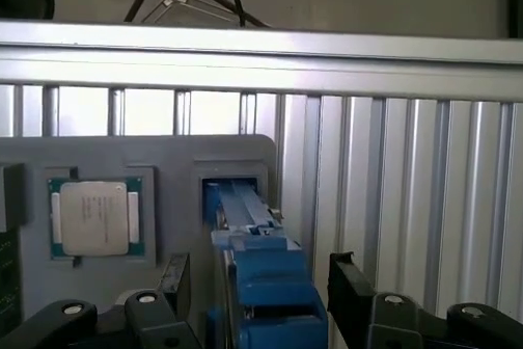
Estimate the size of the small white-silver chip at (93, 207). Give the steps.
Real size ≈ 4.3 cm
Edges: (92, 181), (95, 255)
Apparent size = √((95 − 92)² + (255 − 181)²) = 74 px
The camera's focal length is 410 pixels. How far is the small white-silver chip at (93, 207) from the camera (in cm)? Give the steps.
Distance = focal length × real size / apparent size = 410 × 4.3 / 74 = 23.8 cm
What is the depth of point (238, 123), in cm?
25.2
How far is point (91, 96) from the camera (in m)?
0.250
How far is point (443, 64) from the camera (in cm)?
25.9
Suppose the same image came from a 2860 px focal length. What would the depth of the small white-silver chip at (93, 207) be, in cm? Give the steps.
Distance = focal length × real size / apparent size = 2860 × 4.3 / 74 = 166.2 cm
